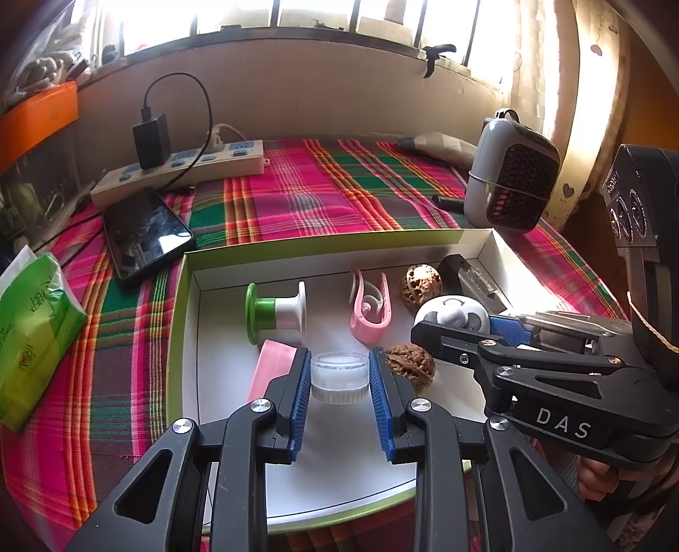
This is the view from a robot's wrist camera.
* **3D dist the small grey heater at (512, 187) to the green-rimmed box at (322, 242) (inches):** 8.6
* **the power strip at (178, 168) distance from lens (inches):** 9.9
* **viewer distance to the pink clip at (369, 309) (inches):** 6.0
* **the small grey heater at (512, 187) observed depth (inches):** 8.6
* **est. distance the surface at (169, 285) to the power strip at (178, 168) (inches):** 7.3
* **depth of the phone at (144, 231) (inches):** 7.4
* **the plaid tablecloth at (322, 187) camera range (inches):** 11.2
